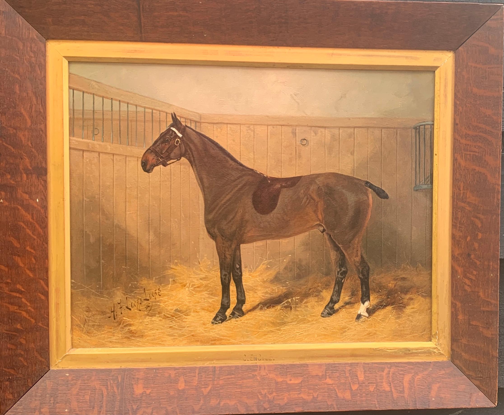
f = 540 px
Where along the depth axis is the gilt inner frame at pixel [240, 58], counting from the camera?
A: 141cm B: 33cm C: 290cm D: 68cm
D
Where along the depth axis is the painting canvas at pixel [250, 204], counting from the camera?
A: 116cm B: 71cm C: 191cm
B
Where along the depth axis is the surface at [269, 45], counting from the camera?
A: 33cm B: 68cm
B
